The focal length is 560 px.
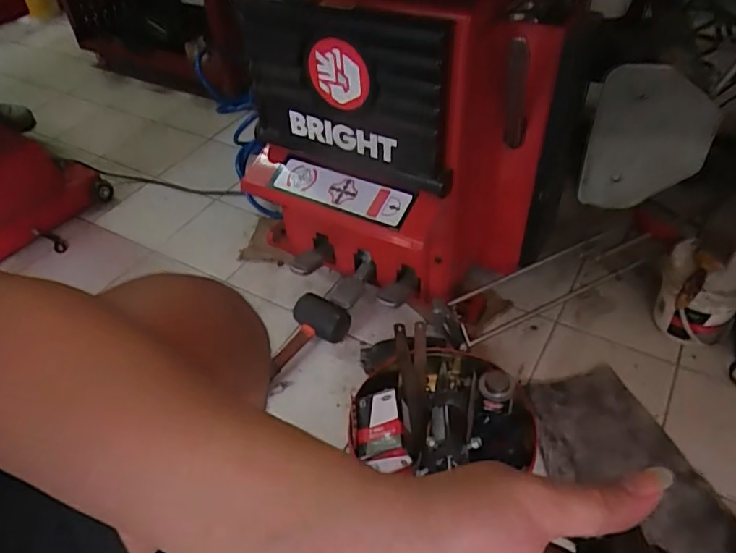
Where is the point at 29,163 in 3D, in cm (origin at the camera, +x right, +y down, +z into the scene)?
(-78.5, -26.1, 128.9)

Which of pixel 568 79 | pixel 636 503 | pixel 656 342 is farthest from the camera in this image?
pixel 656 342

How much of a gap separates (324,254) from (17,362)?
81.6 centimetres

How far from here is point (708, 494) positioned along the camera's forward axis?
74.2 cm

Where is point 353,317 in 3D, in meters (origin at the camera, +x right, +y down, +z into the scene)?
(-0.025, 0.073, 1.003)

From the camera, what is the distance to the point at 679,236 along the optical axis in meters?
0.980

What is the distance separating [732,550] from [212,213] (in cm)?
109.1

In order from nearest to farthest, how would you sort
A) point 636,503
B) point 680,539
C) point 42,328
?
point 636,503
point 42,328
point 680,539

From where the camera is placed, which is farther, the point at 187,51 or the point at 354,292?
the point at 187,51

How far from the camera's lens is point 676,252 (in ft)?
2.987

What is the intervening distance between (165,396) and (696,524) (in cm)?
74.2

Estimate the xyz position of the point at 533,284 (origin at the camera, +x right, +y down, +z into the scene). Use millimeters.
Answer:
(310, 14, 1043)

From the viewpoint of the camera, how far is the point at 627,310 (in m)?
1.005

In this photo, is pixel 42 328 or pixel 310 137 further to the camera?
pixel 310 137

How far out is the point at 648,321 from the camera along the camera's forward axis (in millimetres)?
982

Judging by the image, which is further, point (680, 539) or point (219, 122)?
point (219, 122)

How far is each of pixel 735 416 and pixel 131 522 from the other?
902 millimetres

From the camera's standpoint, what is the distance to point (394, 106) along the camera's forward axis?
0.739 metres

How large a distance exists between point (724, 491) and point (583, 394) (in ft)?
0.708

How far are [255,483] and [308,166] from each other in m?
0.738

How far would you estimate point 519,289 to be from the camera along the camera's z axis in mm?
1050

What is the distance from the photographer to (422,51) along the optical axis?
67.8 cm

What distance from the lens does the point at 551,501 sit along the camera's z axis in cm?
21.2
